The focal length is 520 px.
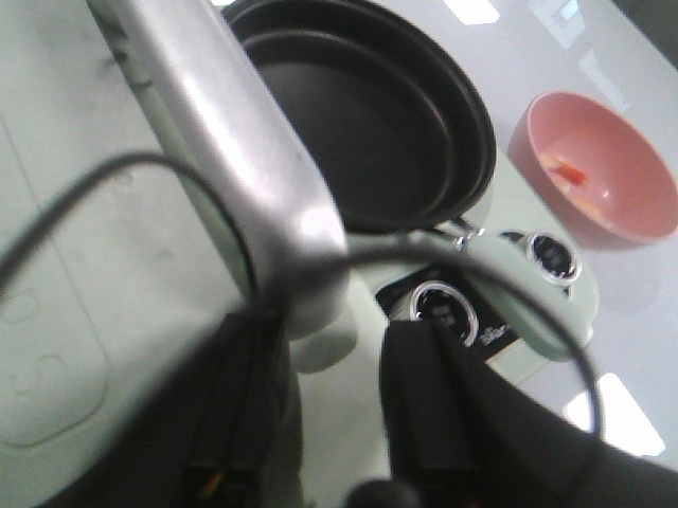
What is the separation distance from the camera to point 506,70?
1.619ft

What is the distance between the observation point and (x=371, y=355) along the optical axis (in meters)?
0.135

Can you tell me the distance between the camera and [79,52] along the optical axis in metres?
0.155

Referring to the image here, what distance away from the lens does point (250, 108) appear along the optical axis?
0.117 m

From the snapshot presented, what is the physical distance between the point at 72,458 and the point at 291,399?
0.049 metres

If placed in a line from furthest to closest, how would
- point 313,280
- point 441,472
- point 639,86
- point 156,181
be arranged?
point 639,86 → point 156,181 → point 313,280 → point 441,472

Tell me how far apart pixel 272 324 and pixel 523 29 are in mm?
537

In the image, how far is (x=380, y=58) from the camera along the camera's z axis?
0.328 metres

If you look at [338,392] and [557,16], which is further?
[557,16]

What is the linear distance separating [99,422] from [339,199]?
0.517ft

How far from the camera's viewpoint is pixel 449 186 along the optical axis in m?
0.288

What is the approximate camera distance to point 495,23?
529 millimetres

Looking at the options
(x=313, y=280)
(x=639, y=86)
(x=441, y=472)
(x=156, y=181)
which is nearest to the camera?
(x=441, y=472)

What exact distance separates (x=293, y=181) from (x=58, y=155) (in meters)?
0.072

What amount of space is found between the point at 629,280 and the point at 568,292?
158 millimetres

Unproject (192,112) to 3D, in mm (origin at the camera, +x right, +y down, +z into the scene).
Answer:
(-32, -26, 113)

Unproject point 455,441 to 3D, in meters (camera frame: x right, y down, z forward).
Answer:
(0.017, 0.032, 0.078)

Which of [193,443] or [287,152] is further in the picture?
[287,152]

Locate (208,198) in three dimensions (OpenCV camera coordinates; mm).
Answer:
(-36, -9, 143)

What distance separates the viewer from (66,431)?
0.379 ft

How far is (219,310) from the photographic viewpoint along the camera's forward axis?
0.131m

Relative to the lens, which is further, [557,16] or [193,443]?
[557,16]
